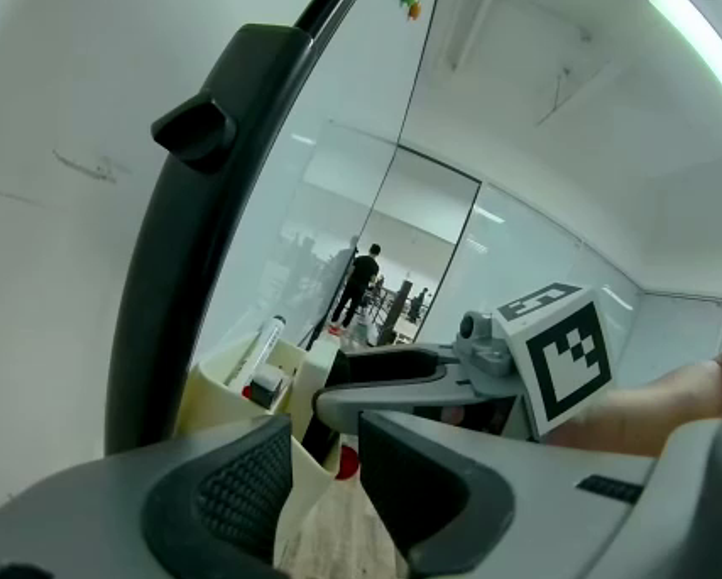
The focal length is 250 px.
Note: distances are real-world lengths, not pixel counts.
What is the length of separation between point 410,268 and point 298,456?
11.614ft

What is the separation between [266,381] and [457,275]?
2471mm

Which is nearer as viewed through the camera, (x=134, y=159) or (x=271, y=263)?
(x=271, y=263)

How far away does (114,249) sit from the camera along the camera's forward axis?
1.126 ft

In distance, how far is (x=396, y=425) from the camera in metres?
0.08

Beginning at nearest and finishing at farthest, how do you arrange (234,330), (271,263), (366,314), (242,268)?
(242,268) → (234,330) → (271,263) → (366,314)

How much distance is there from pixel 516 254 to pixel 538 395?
2656 mm

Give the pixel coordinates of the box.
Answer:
(227, 385)

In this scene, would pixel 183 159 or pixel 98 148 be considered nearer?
pixel 183 159

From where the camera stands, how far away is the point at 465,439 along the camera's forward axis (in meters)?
0.07

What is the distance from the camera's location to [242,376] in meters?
0.18

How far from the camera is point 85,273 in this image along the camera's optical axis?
0.970 feet

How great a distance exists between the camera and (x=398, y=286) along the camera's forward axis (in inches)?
142.99

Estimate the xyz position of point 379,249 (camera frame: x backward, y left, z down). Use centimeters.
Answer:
(-352.9, -26.1, -54.8)

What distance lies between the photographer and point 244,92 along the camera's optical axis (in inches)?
2.99

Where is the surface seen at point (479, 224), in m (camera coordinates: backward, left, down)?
(-2.348, -1.130, -0.612)

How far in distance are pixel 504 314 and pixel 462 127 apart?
2.87 meters

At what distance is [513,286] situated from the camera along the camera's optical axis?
237.0 centimetres
